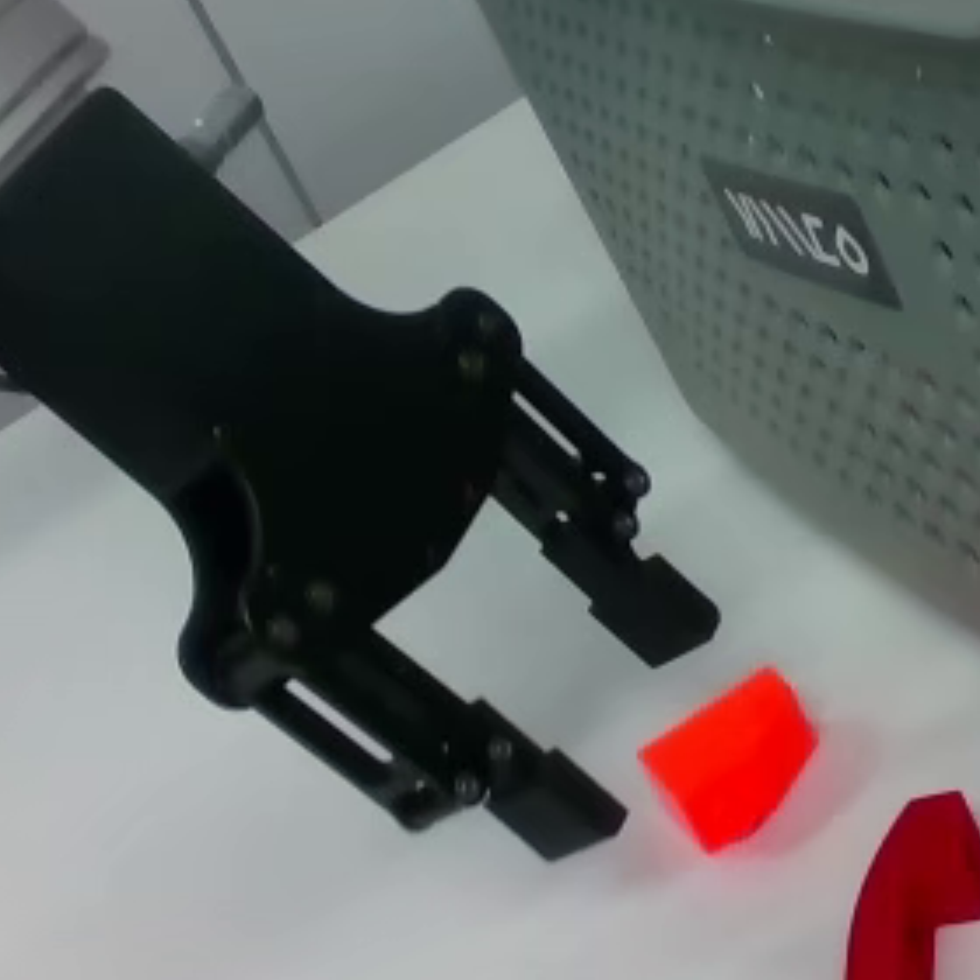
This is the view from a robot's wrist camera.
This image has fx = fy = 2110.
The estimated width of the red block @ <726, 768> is 2.3 centimeters.
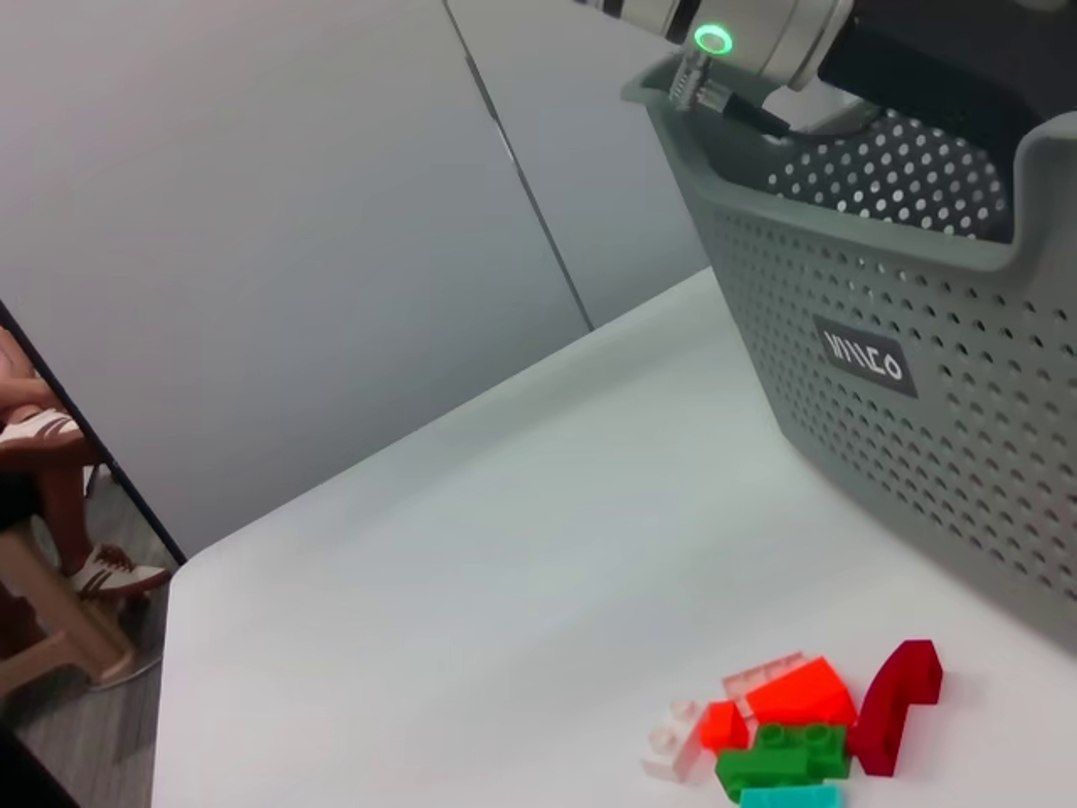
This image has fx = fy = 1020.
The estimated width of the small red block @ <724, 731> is 1.6 centimeters.
